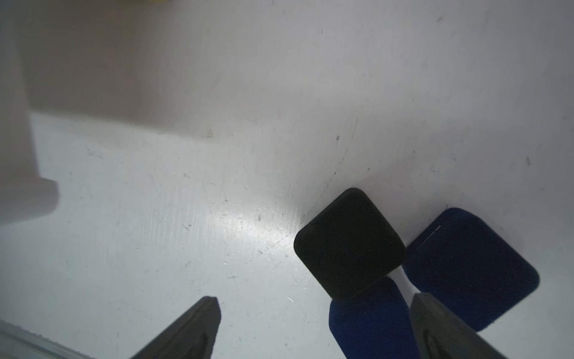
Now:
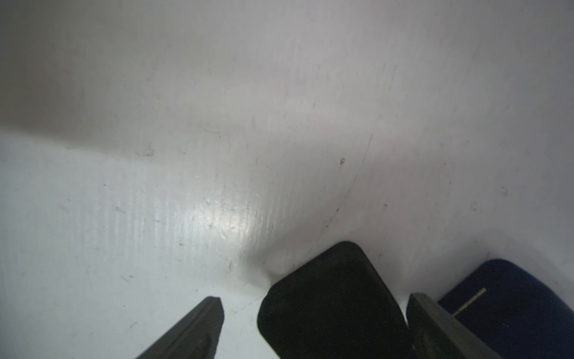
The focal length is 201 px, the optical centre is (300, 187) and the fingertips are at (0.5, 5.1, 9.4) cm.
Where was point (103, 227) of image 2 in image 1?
[174, 188]
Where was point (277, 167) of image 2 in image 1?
[294, 143]
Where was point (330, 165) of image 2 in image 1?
[329, 141]
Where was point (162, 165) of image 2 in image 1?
[217, 144]
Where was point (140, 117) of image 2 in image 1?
[206, 112]
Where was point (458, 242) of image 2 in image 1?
[423, 196]
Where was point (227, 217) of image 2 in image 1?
[259, 179]
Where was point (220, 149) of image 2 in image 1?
[256, 132]
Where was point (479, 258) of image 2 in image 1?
[440, 208]
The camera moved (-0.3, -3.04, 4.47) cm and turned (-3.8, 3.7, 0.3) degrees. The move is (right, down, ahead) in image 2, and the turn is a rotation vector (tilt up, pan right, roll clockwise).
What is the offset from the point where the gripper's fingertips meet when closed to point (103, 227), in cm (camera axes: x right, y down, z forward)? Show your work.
Same point in image 1: (174, 188)
Lens distortion: small
Corrected for the turn = (174, 188) rotated by (3.8, -3.7, -0.3) degrees = (155, 175)
Shift in x = 155 − 103 = 52 px
Pixels from centre = 155 − 300 = -145 px
Depth = (focal length × move right − pixels from centre × move ahead) / shift = (201 × (-0.3) − (-145) × 4.47) / 52 = (-60.3 − (-648.15)) / 52 = 587.85 / 52 = 11.3 cm
Right of the camera ≈ -11.2 cm
Down from the camera ≈ 2.1 cm
From the fingertips = (right, down, depth) − fingertips = (-11.2, 2.1, 11.3) − (0.5, 5.1, 9.4) = (-11.7, -3.0, 1.9) cm
Would closing now pinch that exact spot? no
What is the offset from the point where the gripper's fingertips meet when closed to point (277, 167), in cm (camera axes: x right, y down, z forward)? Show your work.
Same point in image 1: (294, 143)
Lens distortion: small
Corrected for the turn = (294, 143) rotated by (3.8, -3.7, -0.3) degrees = (280, 129)
Shift in y = 129 − 167 = -38 px
Pixels from centre = 129 − 187 = -58 px
Depth = (focal length × move down − pixels from centre × move ahead) / shift = (201 × (-3.04) − (-58) × 4.47) / (-38) = (-611.04 − (-259.26)) / (-38) = -351.78 / (-38) = 9.3 cm
Right of the camera = (x − centre x) × depth / focal length = (277 − 300) × 9.3 / 201 = -1.1 cm
Down from the camera = (y − centre y) × depth / focal length = (167 − 187) × 9.3 / 201 = -0.9 cm
From the fingertips = (right, down, depth) − fingertips = (-1.1, -0.9, 9.3) − (0.5, 5.1, 9.4) = (-1.6, -6.0, -0.1) cm
Would closing now pinch that exact spot? no
